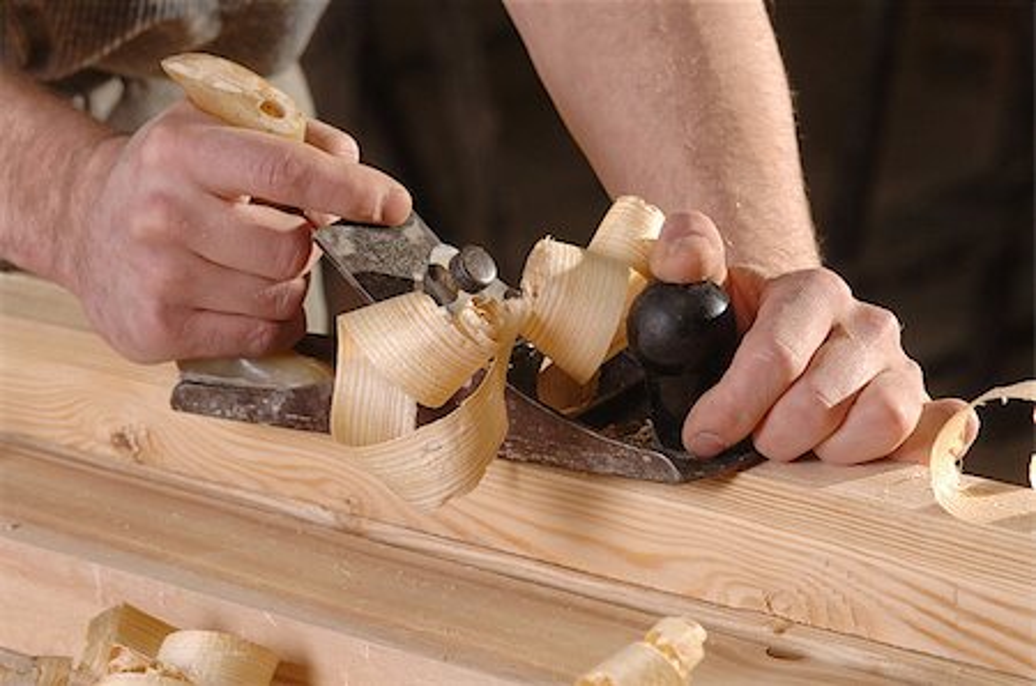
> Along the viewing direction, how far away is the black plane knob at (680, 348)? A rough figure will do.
Roughly 106 cm.
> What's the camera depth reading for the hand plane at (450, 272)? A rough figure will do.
Approximately 108 cm.
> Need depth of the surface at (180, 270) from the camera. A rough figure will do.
I'd say 112 cm.
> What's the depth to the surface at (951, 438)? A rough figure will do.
That's 106 cm.
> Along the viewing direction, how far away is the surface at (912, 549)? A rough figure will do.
About 103 cm.
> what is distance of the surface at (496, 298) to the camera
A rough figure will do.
That's 108 cm.
